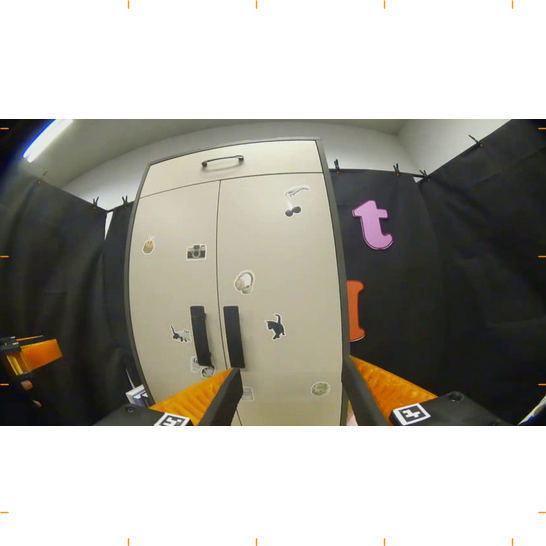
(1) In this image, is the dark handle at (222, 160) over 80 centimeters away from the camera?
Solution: no
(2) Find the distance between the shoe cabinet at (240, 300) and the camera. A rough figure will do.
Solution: Its depth is about 42 centimeters.
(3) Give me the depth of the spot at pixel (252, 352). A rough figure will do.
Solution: It's about 41 centimeters away.
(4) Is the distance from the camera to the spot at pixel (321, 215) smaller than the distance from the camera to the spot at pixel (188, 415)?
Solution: no
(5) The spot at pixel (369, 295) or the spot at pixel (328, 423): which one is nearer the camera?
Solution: The spot at pixel (328, 423) is closer to the camera.
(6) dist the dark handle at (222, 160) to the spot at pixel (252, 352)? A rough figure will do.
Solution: It comes to 56 centimeters.
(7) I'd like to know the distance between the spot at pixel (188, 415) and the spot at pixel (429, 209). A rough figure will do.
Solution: Close to 129 centimeters.
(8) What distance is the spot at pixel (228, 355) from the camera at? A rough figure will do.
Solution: The spot at pixel (228, 355) sits about 41 centimeters away.
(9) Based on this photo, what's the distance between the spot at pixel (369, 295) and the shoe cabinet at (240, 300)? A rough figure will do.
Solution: About 78 centimeters.
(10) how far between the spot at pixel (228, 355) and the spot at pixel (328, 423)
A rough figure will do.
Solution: About 32 centimeters, straight-line.
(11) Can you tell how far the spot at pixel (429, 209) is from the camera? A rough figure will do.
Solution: Approximately 85 centimeters.
